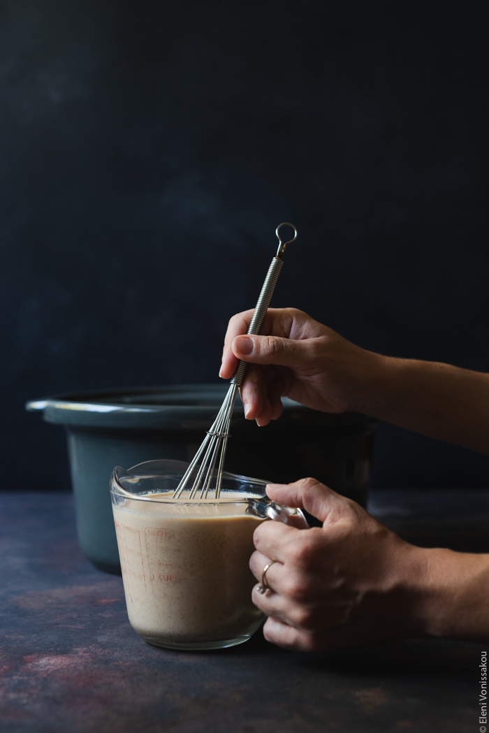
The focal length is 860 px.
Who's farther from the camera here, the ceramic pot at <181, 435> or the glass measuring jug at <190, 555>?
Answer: the ceramic pot
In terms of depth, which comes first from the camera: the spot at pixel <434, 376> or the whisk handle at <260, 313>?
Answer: the whisk handle at <260, 313>
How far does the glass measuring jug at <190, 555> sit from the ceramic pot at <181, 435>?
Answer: 16.8 centimetres
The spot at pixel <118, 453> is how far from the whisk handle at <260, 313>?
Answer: 18.3 centimetres
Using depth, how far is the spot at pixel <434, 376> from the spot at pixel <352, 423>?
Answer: 9.1 centimetres
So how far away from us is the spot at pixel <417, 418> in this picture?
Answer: 77.5 centimetres
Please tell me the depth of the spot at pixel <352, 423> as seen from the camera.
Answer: 74.9 centimetres
